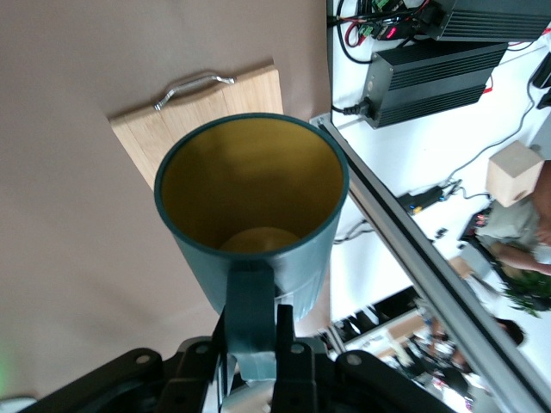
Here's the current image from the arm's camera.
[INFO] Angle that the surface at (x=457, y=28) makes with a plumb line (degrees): 88 deg
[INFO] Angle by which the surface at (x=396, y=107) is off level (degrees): 1 deg
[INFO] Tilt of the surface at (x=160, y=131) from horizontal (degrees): 2 deg
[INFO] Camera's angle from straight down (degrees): 54 deg
